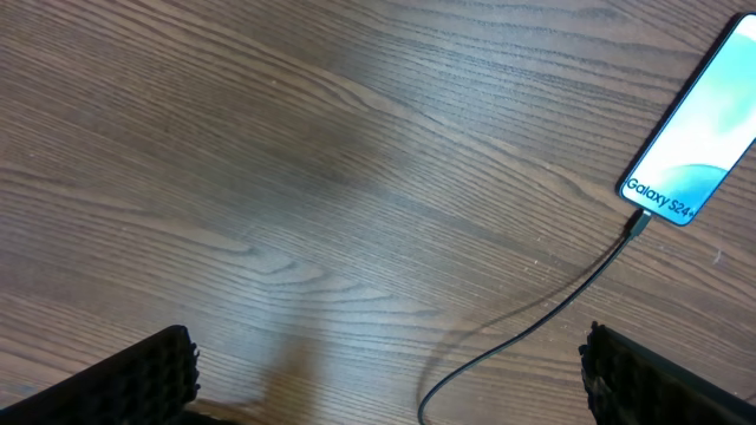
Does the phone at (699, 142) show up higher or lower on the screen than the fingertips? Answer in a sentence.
The phone at (699, 142) is higher in the photo.
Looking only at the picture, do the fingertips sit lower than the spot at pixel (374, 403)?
No.
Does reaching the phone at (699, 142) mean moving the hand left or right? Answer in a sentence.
The side of the gripper that the phone at (699, 142) is on is the right.
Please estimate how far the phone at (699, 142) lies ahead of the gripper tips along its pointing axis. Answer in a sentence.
Moving straight along its axis, the tool tip reaches the level of the phone at (699, 142) after 23.3 cm.
